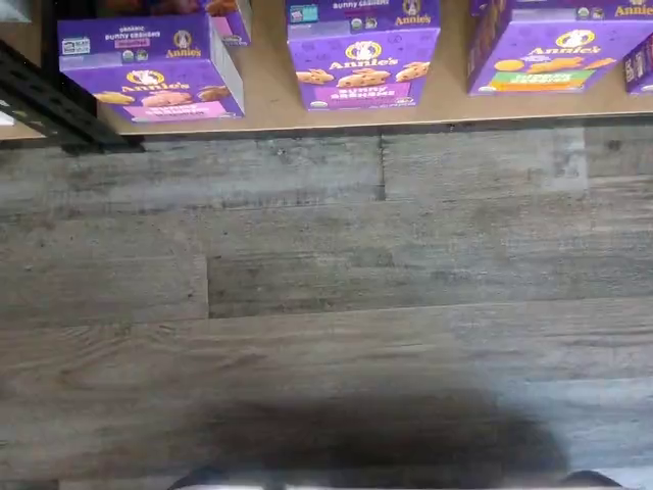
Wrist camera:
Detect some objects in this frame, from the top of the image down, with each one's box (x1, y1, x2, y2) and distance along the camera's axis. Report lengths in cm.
1. purple cracker box: [286, 0, 441, 110], 59.2 cm
2. purple cracker box: [468, 0, 653, 95], 60.3 cm
3. purple cracker box: [58, 13, 244, 122], 56.9 cm

